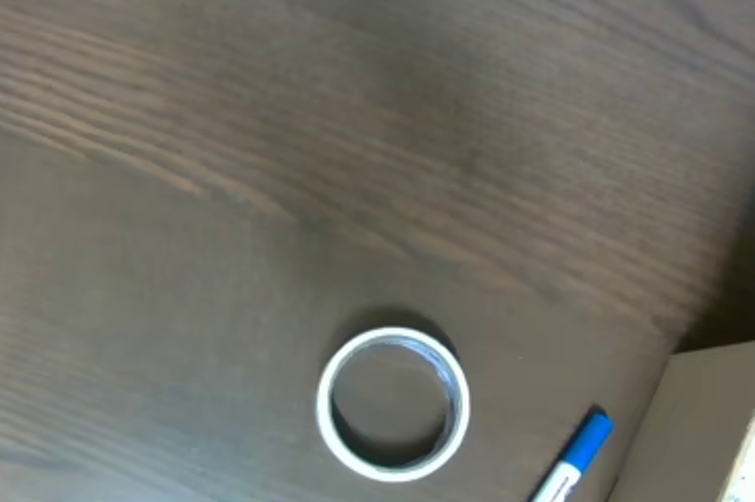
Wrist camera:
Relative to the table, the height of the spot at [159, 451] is 0 cm.
